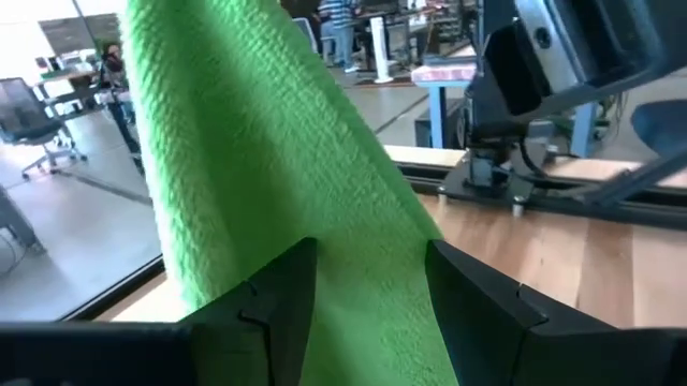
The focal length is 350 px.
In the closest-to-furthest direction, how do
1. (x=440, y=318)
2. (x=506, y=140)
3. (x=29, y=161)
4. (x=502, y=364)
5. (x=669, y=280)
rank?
(x=502, y=364), (x=440, y=318), (x=669, y=280), (x=506, y=140), (x=29, y=161)

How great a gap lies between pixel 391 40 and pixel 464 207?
5241 millimetres

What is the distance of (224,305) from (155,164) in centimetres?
5.8

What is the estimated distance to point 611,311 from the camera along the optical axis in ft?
1.06

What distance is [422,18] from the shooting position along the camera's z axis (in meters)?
5.08

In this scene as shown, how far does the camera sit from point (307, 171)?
0.11m

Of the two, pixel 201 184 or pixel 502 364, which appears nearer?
pixel 502 364

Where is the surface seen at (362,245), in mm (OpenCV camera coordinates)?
(5, 15, 110)

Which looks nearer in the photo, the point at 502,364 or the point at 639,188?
the point at 502,364

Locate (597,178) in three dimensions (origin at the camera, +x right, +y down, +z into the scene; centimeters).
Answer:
(34.8, -2.4, 47.7)

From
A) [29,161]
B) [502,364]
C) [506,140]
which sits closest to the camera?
[502,364]

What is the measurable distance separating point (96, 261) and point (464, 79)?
2.47m

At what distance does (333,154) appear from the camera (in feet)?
0.34

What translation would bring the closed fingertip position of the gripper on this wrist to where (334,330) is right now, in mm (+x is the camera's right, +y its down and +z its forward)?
(-14, 27, 10)

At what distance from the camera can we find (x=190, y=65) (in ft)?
0.34

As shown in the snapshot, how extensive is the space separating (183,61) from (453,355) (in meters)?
0.11

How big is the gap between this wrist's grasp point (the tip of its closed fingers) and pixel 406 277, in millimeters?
11

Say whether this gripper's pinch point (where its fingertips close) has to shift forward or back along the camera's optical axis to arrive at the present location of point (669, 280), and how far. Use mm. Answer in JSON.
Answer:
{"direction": "forward", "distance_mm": 232}

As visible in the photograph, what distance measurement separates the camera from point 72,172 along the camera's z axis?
3789mm

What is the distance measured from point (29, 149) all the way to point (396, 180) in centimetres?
481.2

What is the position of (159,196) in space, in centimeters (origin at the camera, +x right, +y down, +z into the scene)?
(-5.5, 0.0, 10.2)

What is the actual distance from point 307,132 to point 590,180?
0.51 meters

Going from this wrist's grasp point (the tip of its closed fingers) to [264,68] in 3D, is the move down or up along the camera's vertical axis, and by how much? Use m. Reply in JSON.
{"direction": "up", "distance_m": 0.056}

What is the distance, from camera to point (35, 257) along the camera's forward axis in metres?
2.43

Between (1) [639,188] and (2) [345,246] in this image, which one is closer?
(2) [345,246]

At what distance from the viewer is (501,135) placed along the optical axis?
47.2 centimetres

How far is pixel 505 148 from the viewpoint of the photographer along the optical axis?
48.5 centimetres
